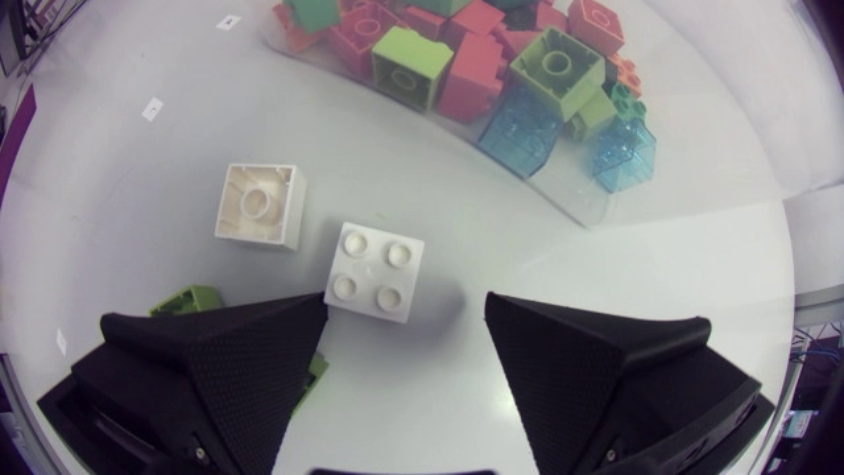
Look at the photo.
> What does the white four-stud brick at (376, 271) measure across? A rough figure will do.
3 centimetres
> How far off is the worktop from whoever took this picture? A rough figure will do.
13 centimetres
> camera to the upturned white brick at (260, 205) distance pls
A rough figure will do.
11 centimetres
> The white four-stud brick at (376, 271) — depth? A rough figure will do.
11 centimetres
